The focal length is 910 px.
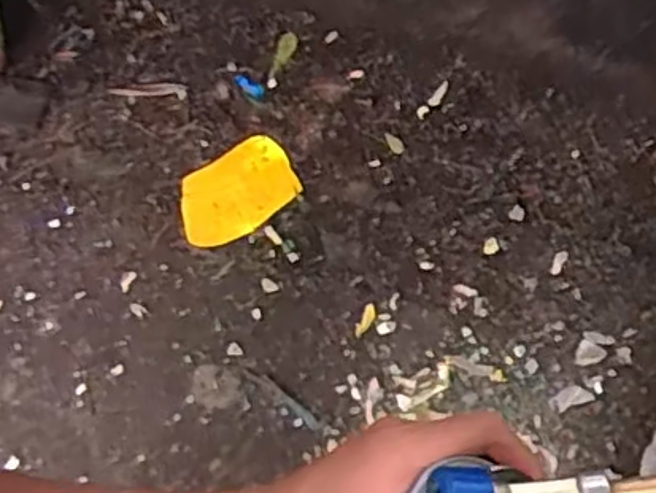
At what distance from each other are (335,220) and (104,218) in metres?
0.386

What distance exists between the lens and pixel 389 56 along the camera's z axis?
5.372 feet

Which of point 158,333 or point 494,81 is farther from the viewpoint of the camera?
point 494,81

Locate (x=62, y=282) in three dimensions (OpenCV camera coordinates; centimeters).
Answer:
(-43.0, 5.8, 146.6)

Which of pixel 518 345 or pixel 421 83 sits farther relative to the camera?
pixel 421 83

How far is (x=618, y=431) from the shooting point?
4.672 ft

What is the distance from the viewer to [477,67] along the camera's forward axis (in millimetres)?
1612

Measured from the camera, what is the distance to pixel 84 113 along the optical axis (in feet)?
5.109

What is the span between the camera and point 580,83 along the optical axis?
1602 mm

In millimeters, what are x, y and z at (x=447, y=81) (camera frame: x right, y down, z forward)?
(213, -295, 1625)

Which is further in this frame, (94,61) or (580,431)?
(94,61)

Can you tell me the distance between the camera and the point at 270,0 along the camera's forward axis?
165.1cm

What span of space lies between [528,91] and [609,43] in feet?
0.518

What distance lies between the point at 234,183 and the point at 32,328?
1.326ft

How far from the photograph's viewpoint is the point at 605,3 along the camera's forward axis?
4.799 feet

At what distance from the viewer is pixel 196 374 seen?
1.423 meters

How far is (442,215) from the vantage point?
1538mm

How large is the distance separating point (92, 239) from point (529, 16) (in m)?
0.815

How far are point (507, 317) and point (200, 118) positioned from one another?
24.54 inches

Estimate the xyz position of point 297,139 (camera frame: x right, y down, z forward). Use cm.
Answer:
(-5.3, -18.7, 158.3)

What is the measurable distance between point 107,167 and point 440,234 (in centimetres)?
57.8
